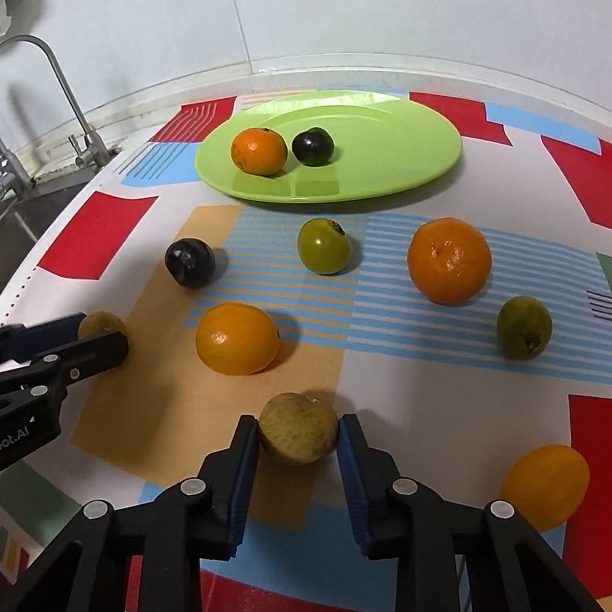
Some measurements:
closer to viewer the orange at 449,260 vs the plate = the orange
depth at the dark fruit at 189,260 = 16 cm
Euclidean the yellow fruit at 548,483–the plate at 393,143 = 25 cm
